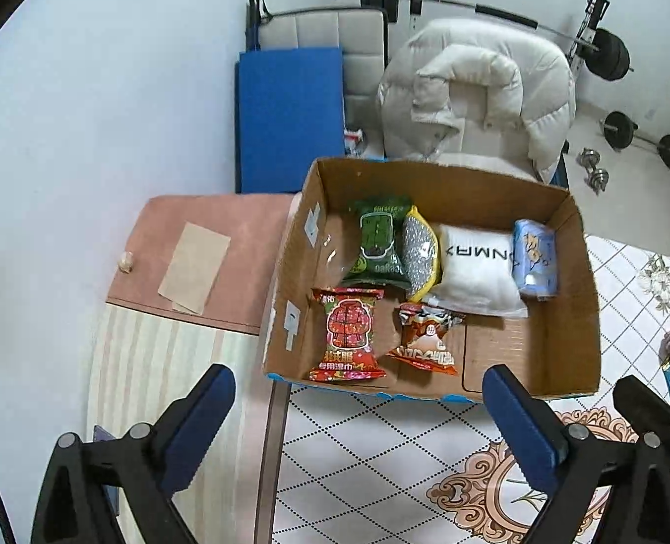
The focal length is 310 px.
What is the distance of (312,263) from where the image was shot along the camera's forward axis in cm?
36.5

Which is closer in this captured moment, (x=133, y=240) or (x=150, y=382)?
(x=150, y=382)

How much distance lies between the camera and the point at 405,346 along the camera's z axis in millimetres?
297

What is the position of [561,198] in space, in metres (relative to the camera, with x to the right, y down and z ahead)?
(0.278, -0.093, 0.292)

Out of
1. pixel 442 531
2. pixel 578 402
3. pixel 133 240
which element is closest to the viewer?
pixel 442 531

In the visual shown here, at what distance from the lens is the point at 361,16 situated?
58.2cm

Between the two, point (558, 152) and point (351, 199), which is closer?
point (351, 199)

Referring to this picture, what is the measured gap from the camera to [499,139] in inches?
28.89

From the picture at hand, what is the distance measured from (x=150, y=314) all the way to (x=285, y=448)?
27.3 cm

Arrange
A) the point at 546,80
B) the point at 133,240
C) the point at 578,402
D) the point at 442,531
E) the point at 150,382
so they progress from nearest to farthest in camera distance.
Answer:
1. the point at 442,531
2. the point at 578,402
3. the point at 150,382
4. the point at 133,240
5. the point at 546,80

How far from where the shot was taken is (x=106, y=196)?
1.264 ft

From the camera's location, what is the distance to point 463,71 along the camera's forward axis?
0.550 m

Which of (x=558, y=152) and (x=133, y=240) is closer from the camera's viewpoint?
(x=133, y=240)

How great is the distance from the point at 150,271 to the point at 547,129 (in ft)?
3.171

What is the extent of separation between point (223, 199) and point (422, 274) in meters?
0.331

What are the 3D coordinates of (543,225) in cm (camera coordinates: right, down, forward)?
(26.9, -6.1, 32.5)

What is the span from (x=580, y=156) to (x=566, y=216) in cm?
155.6

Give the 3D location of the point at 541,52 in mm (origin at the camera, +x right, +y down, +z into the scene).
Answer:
(499, -555, 473)

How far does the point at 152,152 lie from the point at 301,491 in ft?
1.959

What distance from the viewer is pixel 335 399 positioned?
0.328 metres

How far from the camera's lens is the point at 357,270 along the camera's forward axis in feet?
1.116

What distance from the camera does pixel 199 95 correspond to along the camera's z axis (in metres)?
0.553

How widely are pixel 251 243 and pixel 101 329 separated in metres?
0.305
